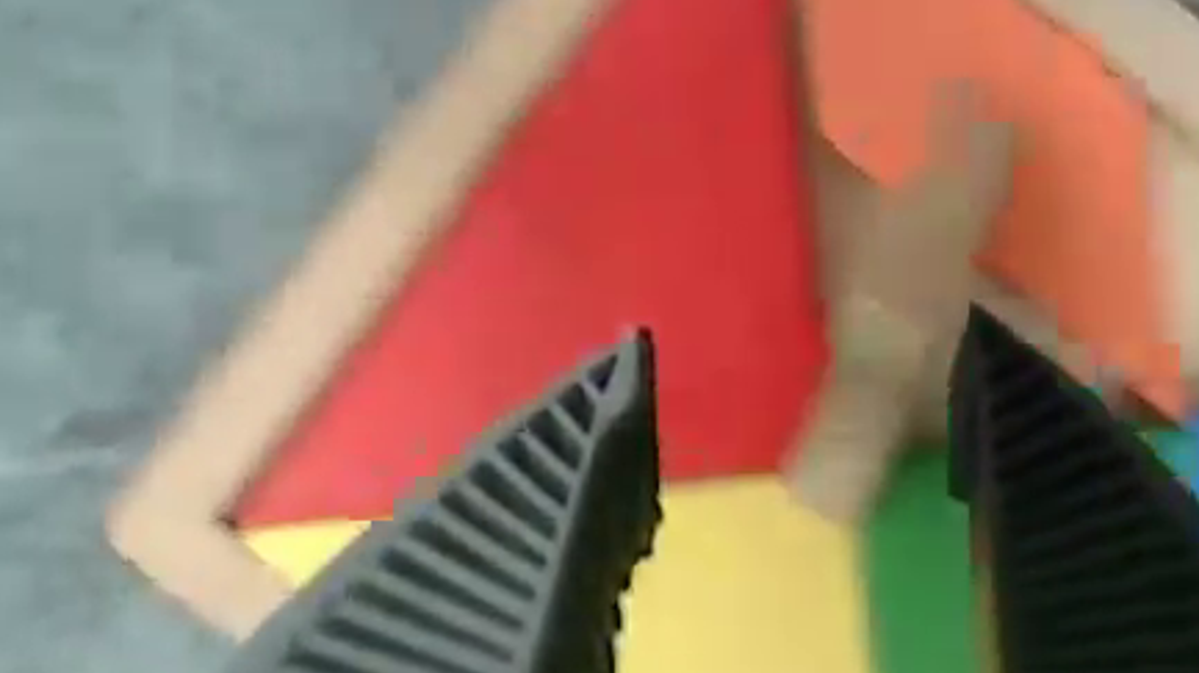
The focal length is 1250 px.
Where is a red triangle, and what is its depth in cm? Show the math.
Pixel: (646, 198)
Opposite edges: (482, 177), (801, 411)
Apparent span = √((801 - 482)² + (411 - 177)²) = 396 px
Actual span ≈ 4.6 cm
Depth = focal length × actual span / apparent span = 1250 × 4.6 / 396 = 14.5 cm
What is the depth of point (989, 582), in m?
0.095
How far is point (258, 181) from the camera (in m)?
0.153
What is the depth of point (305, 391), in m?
0.147
